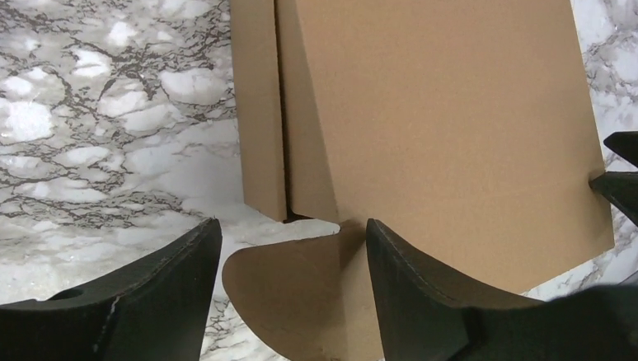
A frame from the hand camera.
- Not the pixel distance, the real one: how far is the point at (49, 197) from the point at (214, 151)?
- 9.6 cm
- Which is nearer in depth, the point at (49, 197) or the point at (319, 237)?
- the point at (319, 237)
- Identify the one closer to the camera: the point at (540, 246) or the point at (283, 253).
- the point at (283, 253)
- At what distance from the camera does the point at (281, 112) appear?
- 18.0 cm
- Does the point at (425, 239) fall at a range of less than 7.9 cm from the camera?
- no
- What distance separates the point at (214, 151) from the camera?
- 23.5 cm
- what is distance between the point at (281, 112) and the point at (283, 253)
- 7.1 cm
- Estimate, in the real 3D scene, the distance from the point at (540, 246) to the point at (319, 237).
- 15.7 cm
